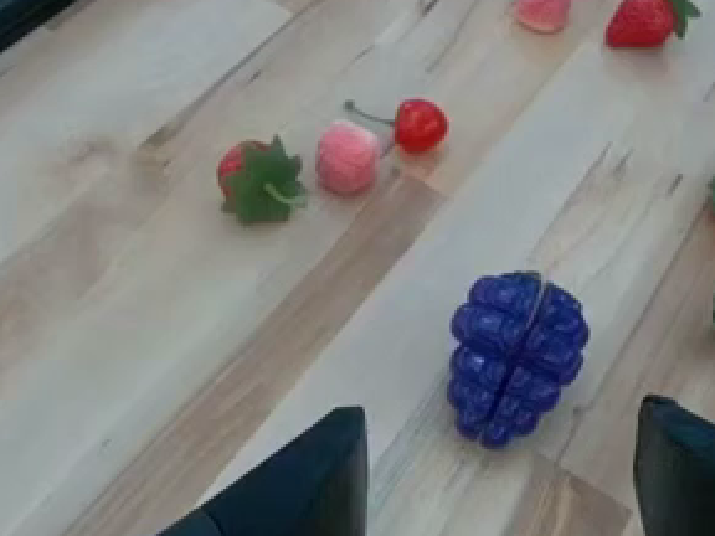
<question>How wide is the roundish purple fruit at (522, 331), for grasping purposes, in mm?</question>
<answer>Approximately 45 mm.</answer>
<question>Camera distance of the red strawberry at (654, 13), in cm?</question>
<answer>Roughly 40.9 cm.</answer>
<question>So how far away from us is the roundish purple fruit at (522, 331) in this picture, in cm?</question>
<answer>Approximately 27.9 cm.</answer>
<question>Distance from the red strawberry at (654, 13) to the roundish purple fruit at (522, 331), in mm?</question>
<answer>220 mm or so.</answer>
